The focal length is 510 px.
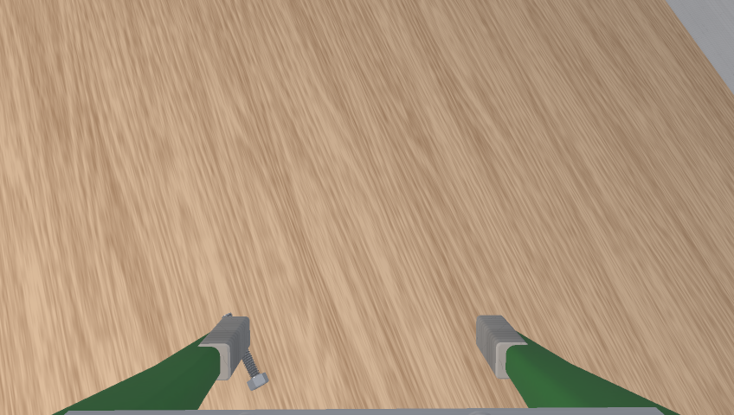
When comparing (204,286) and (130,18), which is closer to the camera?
(204,286)

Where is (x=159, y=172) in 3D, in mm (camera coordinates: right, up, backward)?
(-105, 18, -257)

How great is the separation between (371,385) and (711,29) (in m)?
0.49

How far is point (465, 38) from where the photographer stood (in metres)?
0.37

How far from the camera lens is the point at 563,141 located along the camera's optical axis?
0.35 metres

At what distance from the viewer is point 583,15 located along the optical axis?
0.42 metres

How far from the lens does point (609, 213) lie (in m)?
0.34

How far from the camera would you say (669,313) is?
0.32 meters

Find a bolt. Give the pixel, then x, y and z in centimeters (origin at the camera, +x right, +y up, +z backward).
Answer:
(252, 369), at (-5.1, -7.2, -22.5)

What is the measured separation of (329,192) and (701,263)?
10.07 inches

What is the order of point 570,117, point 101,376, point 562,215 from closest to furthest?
point 101,376
point 562,215
point 570,117

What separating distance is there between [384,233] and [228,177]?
0.09 metres

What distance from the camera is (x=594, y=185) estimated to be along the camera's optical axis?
34.3 centimetres

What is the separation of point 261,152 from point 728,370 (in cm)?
30.6

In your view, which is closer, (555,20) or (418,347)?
(418,347)

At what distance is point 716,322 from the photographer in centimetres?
32.3

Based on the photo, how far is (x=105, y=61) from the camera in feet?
0.90

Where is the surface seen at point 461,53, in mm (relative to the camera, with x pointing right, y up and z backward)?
(67, 109, -361)
